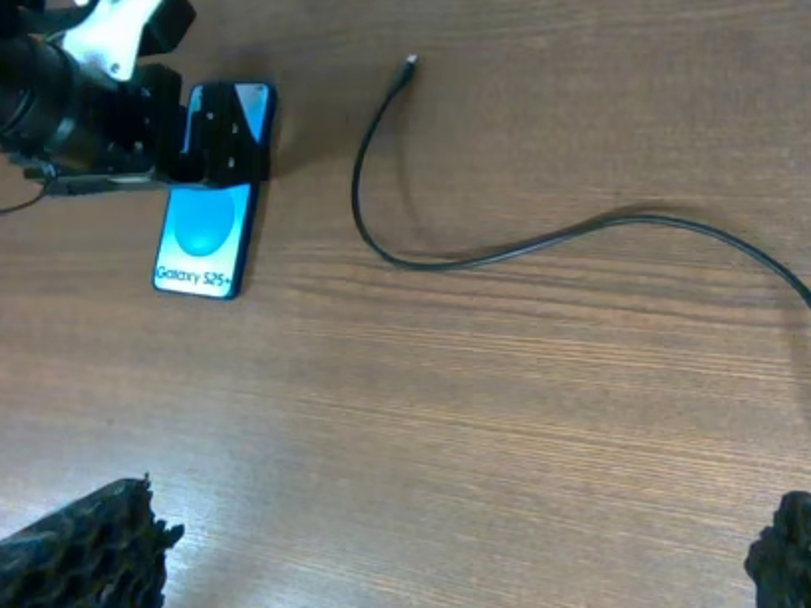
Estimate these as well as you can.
measured fingertip distance to the phone - 417 mm
